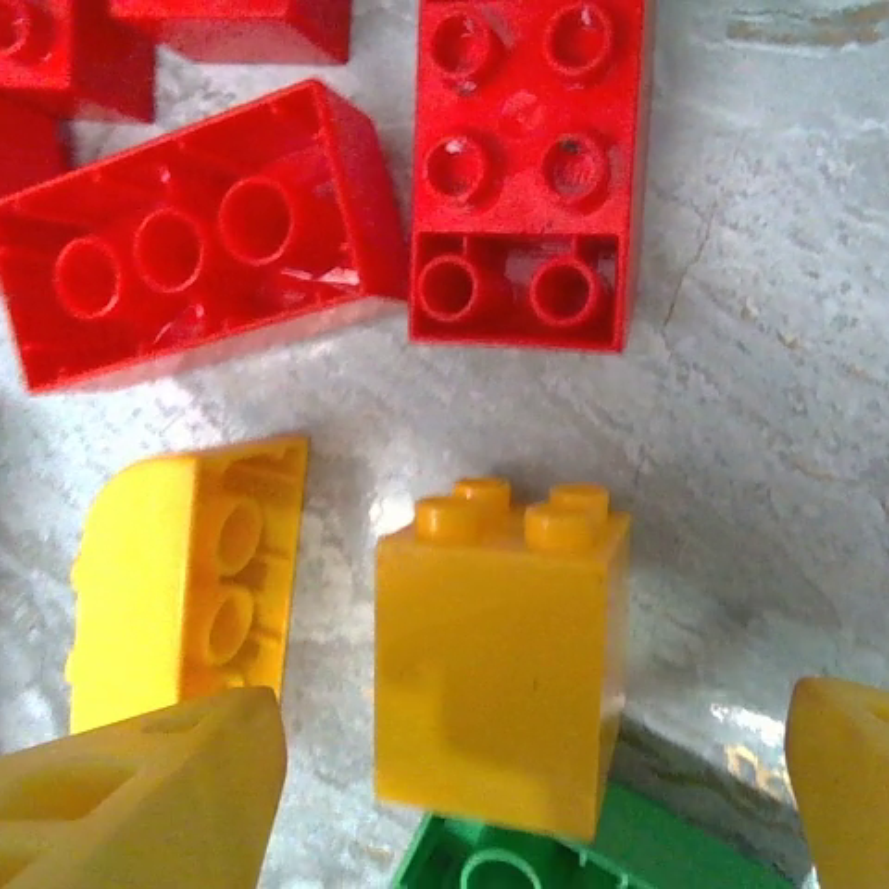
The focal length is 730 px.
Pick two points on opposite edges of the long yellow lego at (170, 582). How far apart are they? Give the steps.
True span ≈ 3.6 cm
Edges: (72, 577), (290, 590)
Span in pixels = √((290 - 72)² + (590 - 577)²) = 218 px
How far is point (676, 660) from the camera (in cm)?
12.2
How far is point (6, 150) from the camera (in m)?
0.123
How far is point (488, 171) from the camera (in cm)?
9.8
